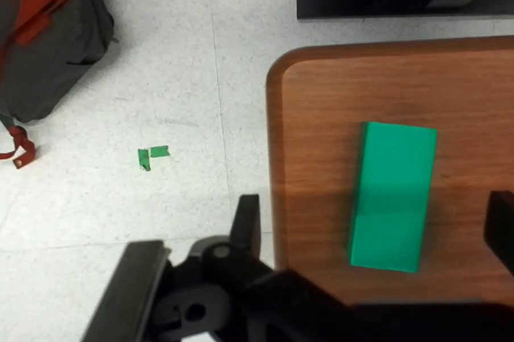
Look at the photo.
Operator: The block at (394, 197) length?
Robot: about 6.0 cm
Operator: For a 1.3 cm opening, is the block at (394, 197) narrow enough?
Robot: no
Operator: Depth of the block at (394, 197) from the viewer?
Robot: about 16.7 cm
